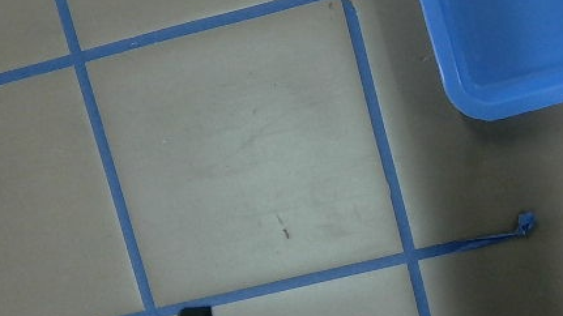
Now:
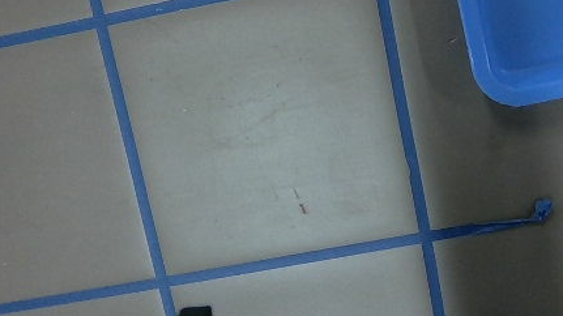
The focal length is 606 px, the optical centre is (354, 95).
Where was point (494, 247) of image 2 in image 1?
[480, 263]
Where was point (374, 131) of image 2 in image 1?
[352, 152]
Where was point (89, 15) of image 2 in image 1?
[66, 52]
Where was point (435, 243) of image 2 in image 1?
[421, 262]
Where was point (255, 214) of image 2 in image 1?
[239, 242]
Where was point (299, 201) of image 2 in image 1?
[283, 226]
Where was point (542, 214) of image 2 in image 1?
[526, 228]
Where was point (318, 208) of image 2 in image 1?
[301, 232]
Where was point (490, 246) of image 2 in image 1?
[476, 262]
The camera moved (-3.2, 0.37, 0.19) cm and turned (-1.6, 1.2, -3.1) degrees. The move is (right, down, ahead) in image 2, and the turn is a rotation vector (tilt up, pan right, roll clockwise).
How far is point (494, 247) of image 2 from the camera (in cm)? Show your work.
In image 1: (480, 263)
Lens distortion: small
With the camera's turn undone = (480, 263) rotated by (1.6, -1.2, 3.1) degrees = (457, 250)
Shift in x = 457 − 494 = -37 px
Pixels from centre = 457 − 354 = 103 px
Depth = (focal length × move right − pixels from centre × move ahead) / shift = (606 × (-3.2) − 103 × 0.19) / (-37) = (-1939.2 − 19.57) / (-37) = -1958.77 / (-37) = 52.9 cm
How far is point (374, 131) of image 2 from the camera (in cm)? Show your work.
In image 1: (352, 152)
Lens distortion: small
With the camera's turn undone = (352, 152) rotated by (1.6, -1.2, 3.1) degrees = (337, 134)
Shift in x = 337 − 374 = -37 px
Pixels from centre = 337 − 354 = -17 px
Depth = (focal length × move right − pixels from centre × move ahead) / shift = (606 × (-3.2) − (-17) × 0.19) / (-37) = (-1939.2 − (-3.23)) / (-37) = -1935.97 / (-37) = 52.3 cm
